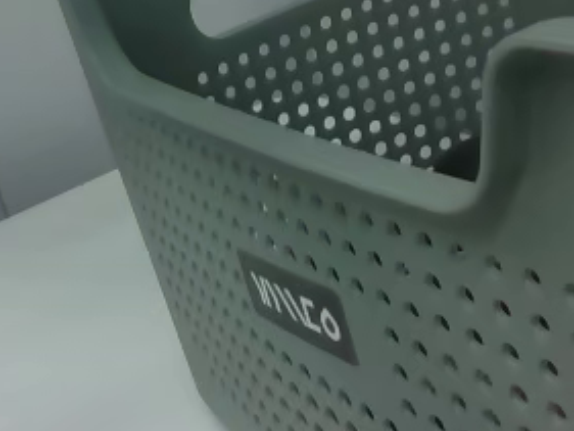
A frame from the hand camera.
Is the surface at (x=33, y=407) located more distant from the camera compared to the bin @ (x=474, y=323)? Yes
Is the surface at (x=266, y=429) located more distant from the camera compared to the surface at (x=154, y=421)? No
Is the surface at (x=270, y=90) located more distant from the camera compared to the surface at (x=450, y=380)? Yes
